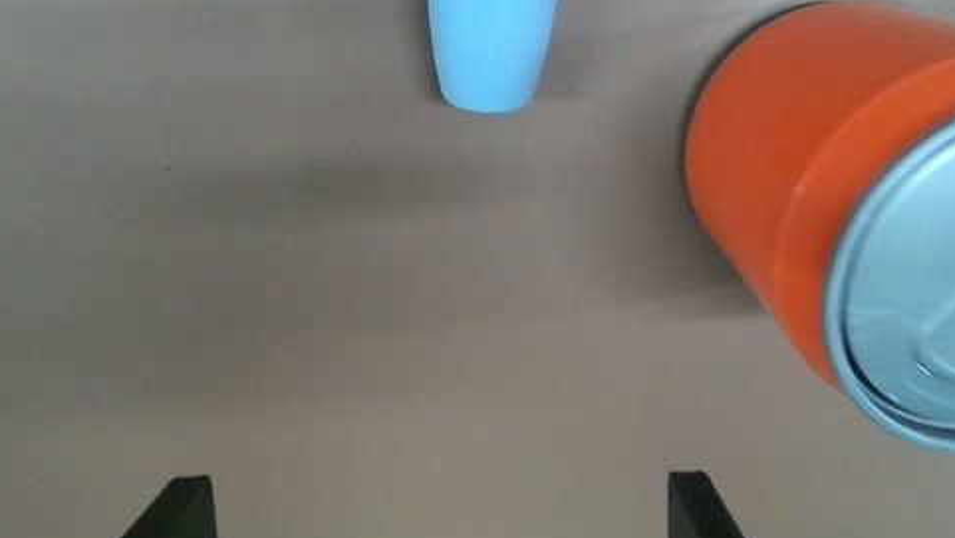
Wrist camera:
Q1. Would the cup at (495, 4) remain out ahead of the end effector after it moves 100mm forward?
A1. yes

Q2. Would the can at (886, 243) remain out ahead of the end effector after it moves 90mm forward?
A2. yes

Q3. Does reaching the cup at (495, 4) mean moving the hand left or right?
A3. Going by the photo, right.

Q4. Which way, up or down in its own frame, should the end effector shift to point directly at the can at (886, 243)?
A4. Move the gripper up.

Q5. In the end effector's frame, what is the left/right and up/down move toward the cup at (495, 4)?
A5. Shift 14mm right and 136mm up.

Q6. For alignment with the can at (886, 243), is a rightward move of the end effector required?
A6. yes

